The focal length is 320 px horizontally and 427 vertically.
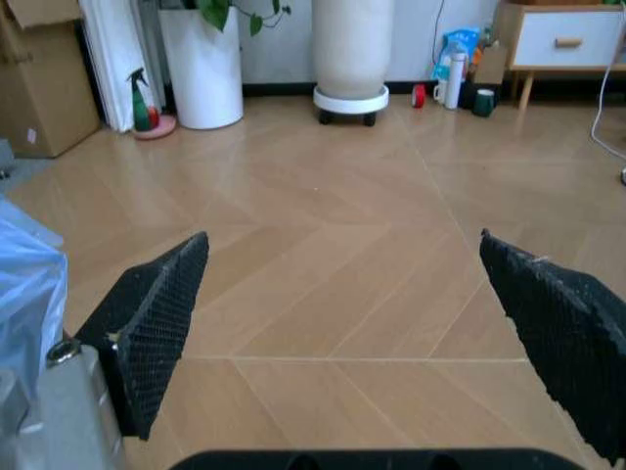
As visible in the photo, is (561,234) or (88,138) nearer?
(561,234)

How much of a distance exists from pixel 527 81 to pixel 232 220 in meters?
1.724

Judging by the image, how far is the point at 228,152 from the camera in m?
1.435

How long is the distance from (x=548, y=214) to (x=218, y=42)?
147.3 centimetres

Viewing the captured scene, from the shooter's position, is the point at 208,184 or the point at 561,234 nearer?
the point at 561,234

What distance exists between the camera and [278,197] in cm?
113.4

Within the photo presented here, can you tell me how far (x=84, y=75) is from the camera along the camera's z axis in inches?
61.58

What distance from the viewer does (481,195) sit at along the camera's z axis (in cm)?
112.1

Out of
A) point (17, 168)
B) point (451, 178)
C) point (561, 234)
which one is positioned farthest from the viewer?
point (17, 168)

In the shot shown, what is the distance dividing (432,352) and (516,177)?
0.840 meters

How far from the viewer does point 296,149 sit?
144.9cm

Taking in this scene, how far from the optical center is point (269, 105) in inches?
76.35

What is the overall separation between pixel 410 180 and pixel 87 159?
1.401 metres

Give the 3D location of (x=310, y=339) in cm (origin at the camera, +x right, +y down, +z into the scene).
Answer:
(-0.1, 16.9, 69.6)

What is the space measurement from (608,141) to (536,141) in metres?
0.316

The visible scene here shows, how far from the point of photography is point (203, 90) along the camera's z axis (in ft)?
5.174

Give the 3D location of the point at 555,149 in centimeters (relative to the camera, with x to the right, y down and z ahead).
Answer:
(108.2, -29.0, 138.9)

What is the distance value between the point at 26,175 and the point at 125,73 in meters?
0.563

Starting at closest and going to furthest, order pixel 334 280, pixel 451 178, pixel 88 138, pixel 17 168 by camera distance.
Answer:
pixel 334 280 → pixel 451 178 → pixel 17 168 → pixel 88 138

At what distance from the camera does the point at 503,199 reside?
1.096 m

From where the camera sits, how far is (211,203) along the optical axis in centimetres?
111.8

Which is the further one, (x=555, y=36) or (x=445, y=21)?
(x=445, y=21)

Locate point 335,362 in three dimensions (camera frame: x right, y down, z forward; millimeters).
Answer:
(49, 195, 653)
